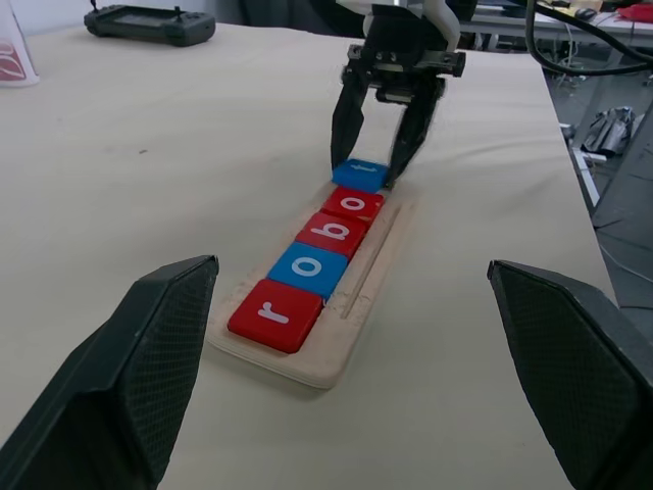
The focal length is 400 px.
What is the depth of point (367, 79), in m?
0.281
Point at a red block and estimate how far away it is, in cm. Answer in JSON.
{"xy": [278, 313], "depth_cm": 18.3}
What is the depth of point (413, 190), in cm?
31.1
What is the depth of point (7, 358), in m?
0.176
